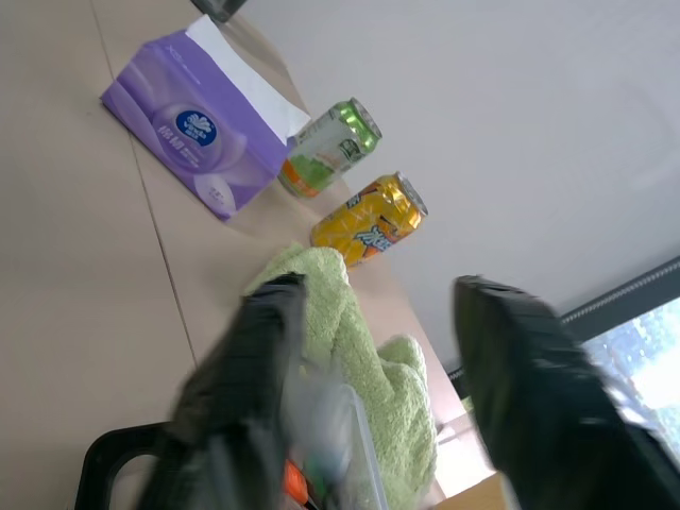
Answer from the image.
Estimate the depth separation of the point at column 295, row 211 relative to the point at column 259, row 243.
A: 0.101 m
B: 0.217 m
A
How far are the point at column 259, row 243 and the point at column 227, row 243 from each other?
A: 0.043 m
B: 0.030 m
A
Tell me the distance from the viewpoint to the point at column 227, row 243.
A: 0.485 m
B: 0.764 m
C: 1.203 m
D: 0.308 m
D
